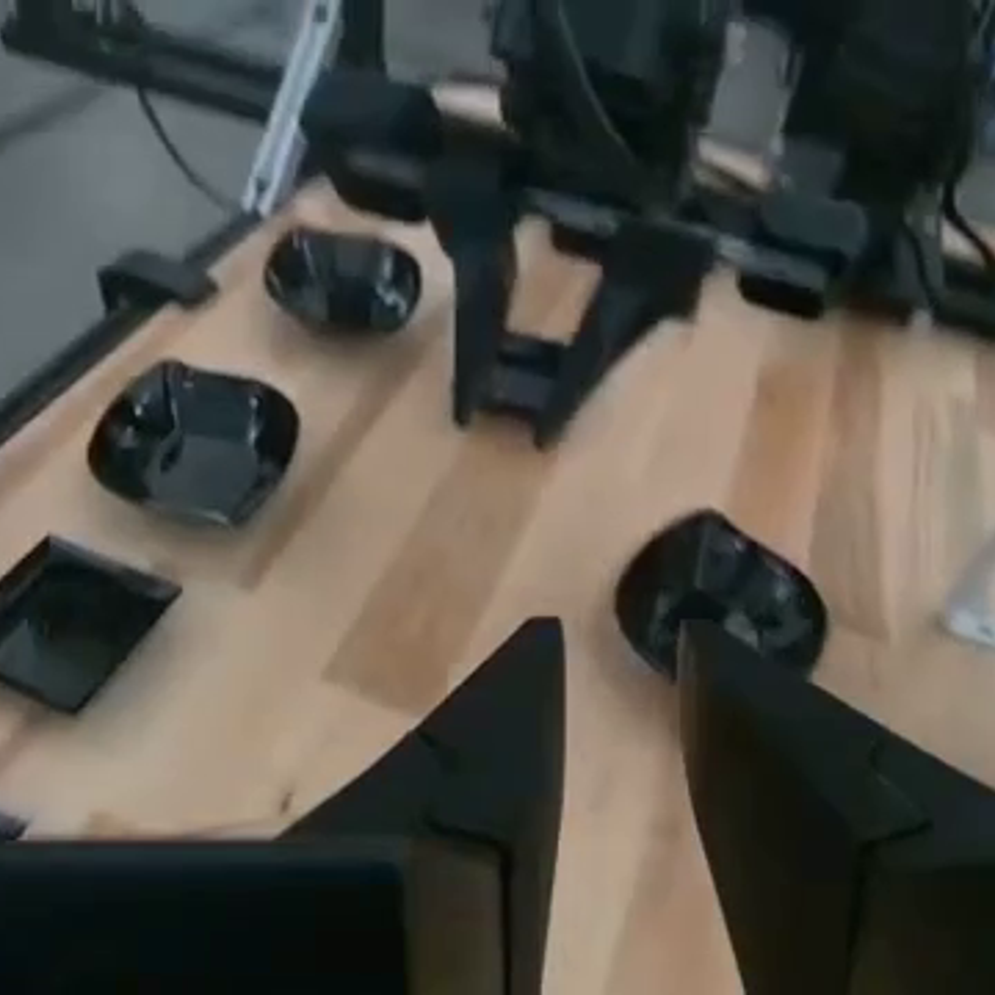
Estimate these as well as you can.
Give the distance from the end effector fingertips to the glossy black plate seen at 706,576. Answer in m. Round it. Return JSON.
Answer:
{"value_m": 0.27}
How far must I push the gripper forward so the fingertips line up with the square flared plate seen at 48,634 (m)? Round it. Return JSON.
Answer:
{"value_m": 0.20}
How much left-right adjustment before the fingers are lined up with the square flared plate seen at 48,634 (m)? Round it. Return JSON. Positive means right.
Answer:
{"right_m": -0.19}
